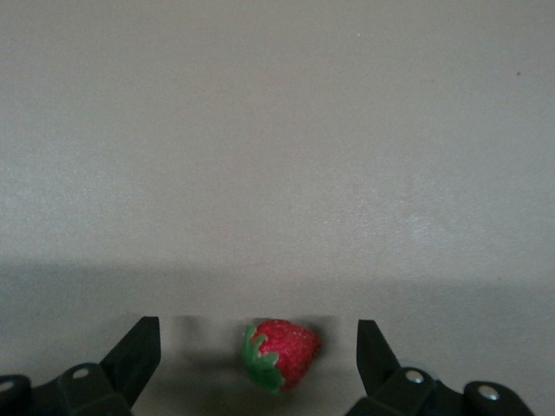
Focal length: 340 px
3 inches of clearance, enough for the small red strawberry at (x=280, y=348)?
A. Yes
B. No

A

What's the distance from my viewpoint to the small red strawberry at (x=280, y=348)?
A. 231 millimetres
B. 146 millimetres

B

